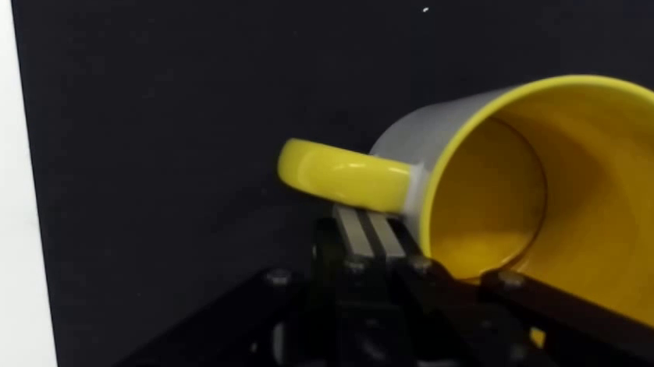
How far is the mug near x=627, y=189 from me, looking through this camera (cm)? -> ~19.4cm.
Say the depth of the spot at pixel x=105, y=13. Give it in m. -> ~0.220m.
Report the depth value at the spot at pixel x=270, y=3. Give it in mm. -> ~228mm.
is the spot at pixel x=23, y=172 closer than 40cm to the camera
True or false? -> True.
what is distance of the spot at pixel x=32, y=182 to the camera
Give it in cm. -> ~22.5cm.
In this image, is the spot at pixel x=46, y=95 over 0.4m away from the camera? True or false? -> False.
